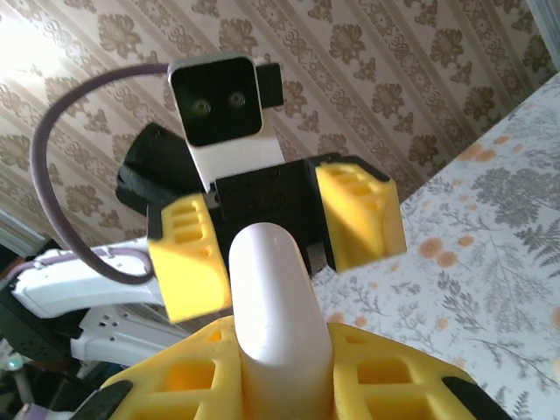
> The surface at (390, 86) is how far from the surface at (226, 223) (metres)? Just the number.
0.592
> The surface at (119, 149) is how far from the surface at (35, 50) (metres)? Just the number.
0.197
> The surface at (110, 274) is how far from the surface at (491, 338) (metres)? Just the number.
0.412
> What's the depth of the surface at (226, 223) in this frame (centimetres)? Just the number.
17.4
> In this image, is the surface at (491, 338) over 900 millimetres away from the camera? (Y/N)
N.
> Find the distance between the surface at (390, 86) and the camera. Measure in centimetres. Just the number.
65.8
